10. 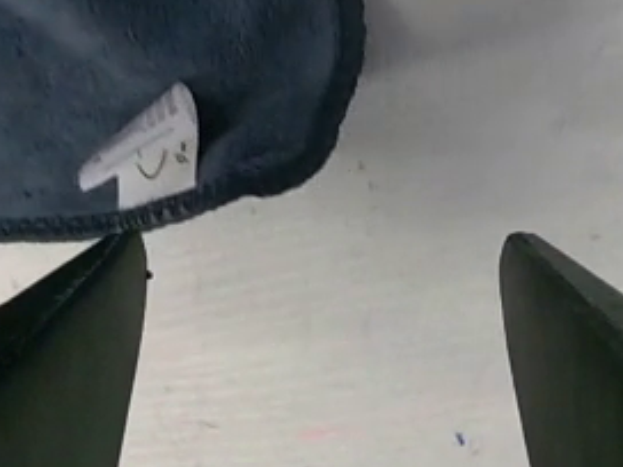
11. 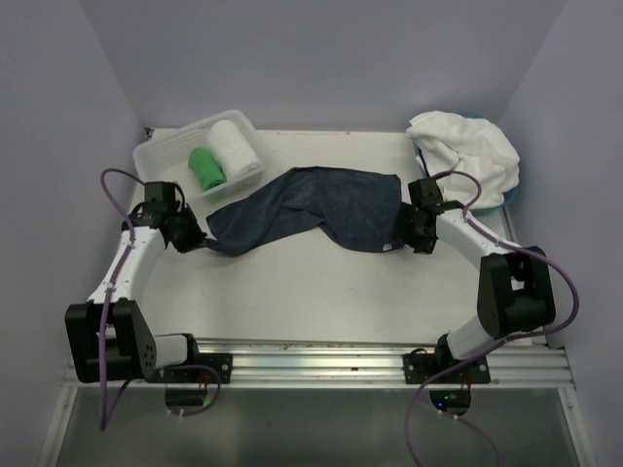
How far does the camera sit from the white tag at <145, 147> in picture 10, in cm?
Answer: 17.9 centimeters
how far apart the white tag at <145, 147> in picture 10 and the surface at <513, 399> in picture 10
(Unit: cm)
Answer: 10.0 centimeters
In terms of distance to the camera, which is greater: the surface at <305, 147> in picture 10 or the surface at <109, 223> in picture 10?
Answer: the surface at <109, 223> in picture 10
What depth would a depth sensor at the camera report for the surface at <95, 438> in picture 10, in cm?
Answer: 12.2 centimeters
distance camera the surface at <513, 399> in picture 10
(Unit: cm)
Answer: 20.8 centimeters
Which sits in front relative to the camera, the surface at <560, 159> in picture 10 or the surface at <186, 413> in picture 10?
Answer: the surface at <560, 159> in picture 10
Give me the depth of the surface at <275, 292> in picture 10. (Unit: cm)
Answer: 20.0 centimeters
